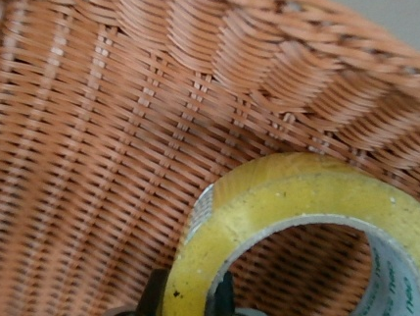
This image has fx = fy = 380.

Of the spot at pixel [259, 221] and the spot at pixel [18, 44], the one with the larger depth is the spot at pixel [18, 44].
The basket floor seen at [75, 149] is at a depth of 0.19m.
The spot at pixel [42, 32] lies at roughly 0.18m from the camera.
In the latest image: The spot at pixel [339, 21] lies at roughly 0.13m from the camera.
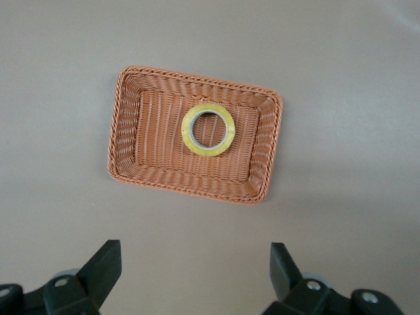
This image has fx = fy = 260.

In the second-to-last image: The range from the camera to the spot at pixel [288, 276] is 0.21m.
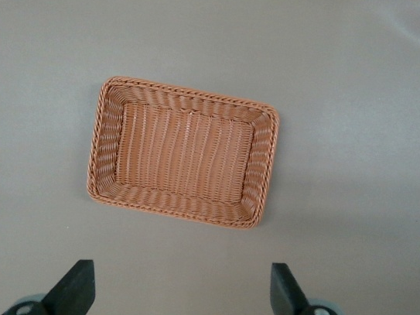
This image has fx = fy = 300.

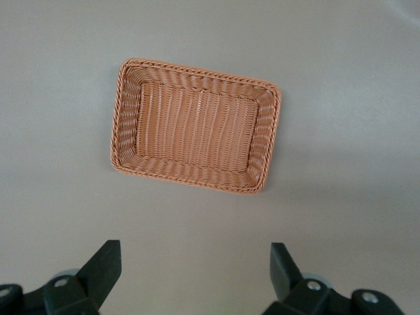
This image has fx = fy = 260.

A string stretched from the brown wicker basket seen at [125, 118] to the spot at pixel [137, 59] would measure 0.13m.
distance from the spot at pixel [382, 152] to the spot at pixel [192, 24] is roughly 0.54m
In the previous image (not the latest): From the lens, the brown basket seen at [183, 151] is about 0.63m away.
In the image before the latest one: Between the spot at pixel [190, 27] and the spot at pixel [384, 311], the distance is 0.74m.
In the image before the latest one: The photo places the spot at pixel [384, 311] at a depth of 0.66m.
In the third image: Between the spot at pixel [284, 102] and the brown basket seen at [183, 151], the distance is 0.23m.
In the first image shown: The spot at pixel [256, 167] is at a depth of 0.16m.
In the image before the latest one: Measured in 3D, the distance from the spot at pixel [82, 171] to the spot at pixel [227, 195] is 0.31m.
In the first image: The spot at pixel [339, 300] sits 0.21m from the camera.
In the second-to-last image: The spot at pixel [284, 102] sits 0.63m from the camera.
